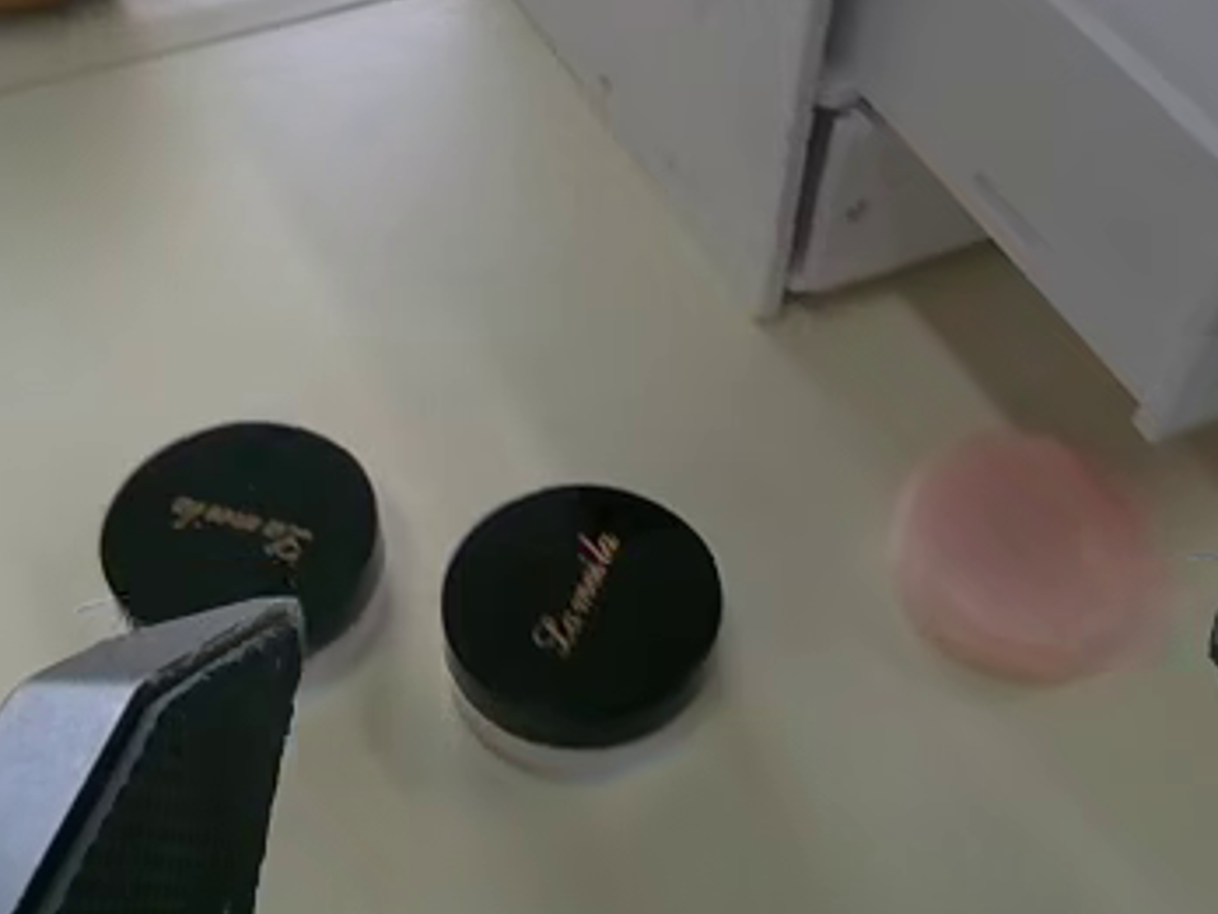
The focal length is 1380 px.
1. From this photo, how wide is the compact at [582, 600]? Give it in inches.
2.1
2. What is the distance between the camera and the compact at [582, 600]? Give it in inches.
10.4
